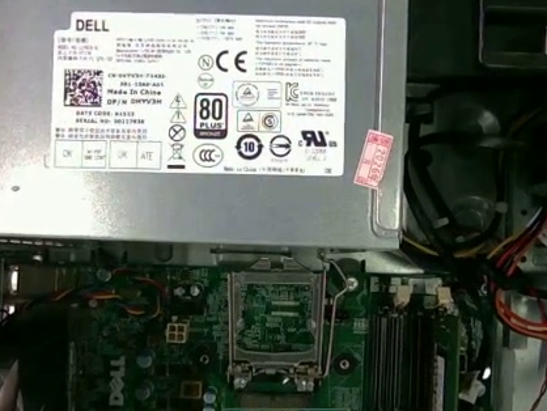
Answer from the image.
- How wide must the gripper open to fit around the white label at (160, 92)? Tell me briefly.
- A gripper closing on the white label at (160, 92) needs an opening of about 4.2 cm.
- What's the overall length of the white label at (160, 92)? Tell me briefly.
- The physical length of the white label at (160, 92) comes to roughly 7.8 cm.
